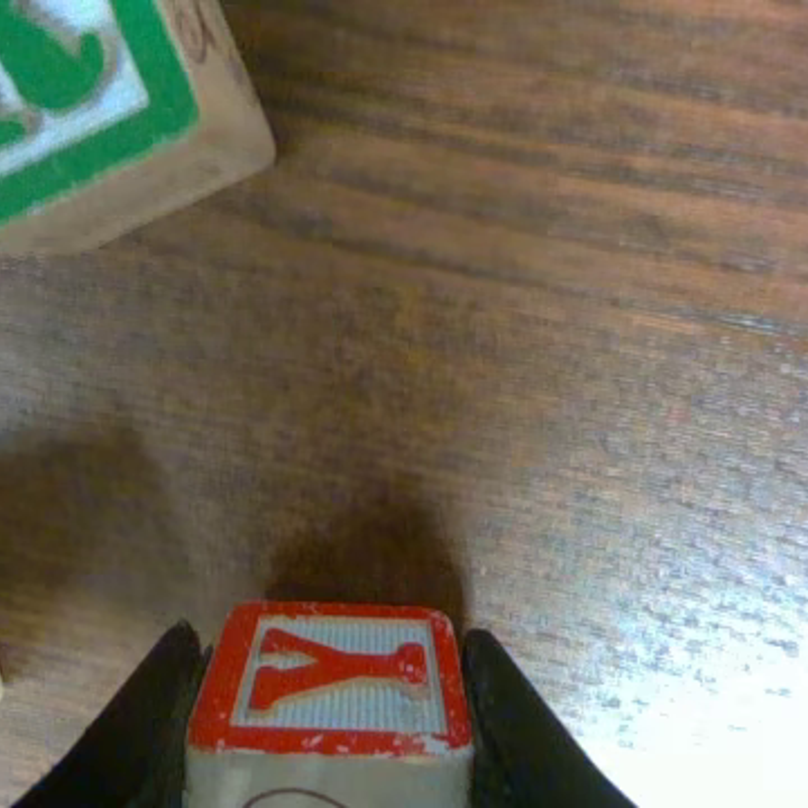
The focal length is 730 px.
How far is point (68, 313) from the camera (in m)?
0.097
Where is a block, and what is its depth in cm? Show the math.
Position in the image: (328, 728)
Edges: (196, 705), (465, 705)
Apparent span = 465 - 196 = 269 px
Actual span ~ 2.7 cm
Depth = focal length * actual span / apparent span = 730 * 2.7 / 269 = 7.3 cm
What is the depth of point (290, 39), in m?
0.085
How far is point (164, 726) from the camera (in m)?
0.070
